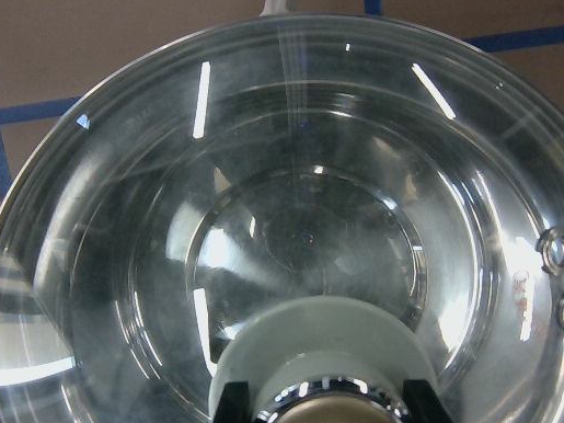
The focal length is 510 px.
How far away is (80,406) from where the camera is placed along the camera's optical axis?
211mm

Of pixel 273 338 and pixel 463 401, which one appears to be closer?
pixel 273 338

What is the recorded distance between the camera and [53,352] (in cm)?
20.6

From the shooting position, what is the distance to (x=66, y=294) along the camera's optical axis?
0.211m

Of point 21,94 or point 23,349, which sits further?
point 21,94

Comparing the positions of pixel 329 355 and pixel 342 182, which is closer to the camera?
pixel 329 355

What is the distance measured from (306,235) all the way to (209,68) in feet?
0.345

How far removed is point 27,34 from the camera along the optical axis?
30.4cm

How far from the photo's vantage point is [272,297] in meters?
0.264

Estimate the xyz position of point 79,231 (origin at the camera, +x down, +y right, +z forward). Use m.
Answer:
(0.008, -0.082, 0.205)

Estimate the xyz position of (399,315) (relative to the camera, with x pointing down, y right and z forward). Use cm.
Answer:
(5.5, 6.2, 26.7)

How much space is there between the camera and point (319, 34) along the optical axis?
0.594ft

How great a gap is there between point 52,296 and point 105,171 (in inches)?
2.19

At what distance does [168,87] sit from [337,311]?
10.1 cm

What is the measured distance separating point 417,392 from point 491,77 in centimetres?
11.0

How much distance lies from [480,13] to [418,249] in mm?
146

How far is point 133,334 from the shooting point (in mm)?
244

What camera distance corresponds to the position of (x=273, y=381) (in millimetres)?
146

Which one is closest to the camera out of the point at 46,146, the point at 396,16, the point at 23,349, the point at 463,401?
the point at 46,146

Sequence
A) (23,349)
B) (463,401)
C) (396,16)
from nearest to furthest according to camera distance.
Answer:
(23,349) → (463,401) → (396,16)

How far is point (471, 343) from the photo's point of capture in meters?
0.241

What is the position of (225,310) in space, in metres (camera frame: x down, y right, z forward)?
(0.051, -0.029, 0.262)

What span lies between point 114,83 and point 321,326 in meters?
0.107
